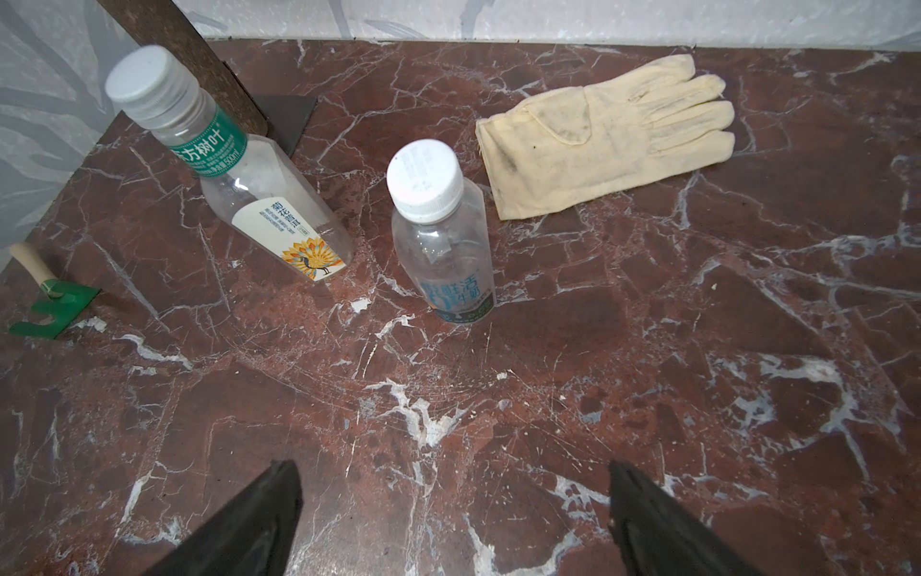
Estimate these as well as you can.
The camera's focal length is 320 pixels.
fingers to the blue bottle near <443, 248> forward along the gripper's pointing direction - 11.9 centimetres
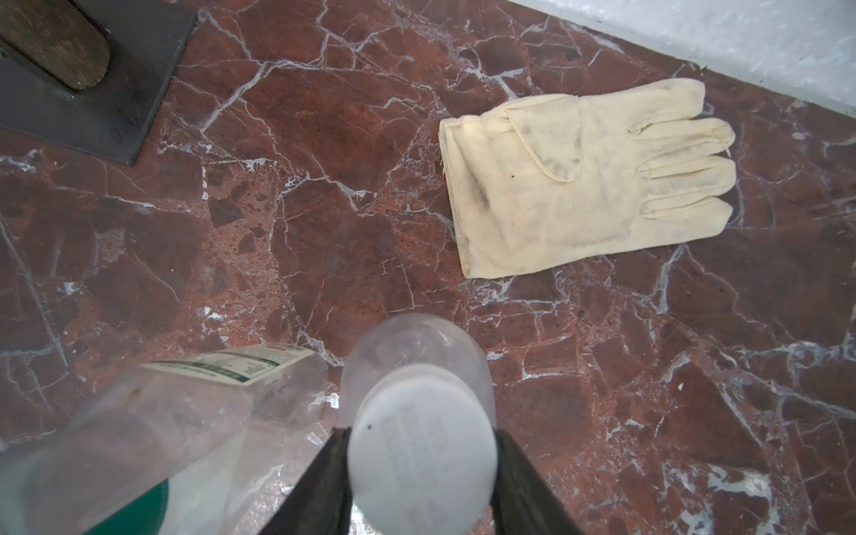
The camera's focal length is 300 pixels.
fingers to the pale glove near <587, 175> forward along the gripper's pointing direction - 20.5 centimetres
